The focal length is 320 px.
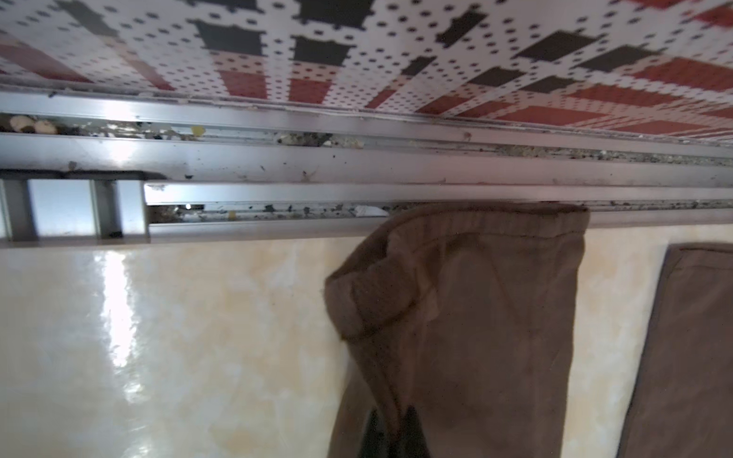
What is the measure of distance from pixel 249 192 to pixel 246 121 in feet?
0.156

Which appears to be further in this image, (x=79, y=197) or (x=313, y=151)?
(x=313, y=151)

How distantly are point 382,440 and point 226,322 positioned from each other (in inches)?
4.09

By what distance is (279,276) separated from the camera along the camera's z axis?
15.7 cm

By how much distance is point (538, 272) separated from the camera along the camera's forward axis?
0.199 metres

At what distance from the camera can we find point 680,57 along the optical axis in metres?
0.116

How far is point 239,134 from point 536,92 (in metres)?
0.167

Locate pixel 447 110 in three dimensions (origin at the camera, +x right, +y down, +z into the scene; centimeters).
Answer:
(5.4, -7.2, 20.9)

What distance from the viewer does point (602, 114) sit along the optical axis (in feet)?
0.684

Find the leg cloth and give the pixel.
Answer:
[461, 338]

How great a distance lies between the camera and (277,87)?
0.169 m

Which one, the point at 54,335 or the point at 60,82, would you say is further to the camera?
the point at 60,82

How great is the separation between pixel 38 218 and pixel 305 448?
0.518ft

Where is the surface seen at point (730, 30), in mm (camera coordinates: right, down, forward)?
(118, -60, 96)

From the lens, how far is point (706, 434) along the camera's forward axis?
271 millimetres

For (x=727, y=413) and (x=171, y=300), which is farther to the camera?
(x=727, y=413)

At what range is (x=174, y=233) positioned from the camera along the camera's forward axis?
162 millimetres

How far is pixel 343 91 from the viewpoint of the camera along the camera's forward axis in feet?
0.576
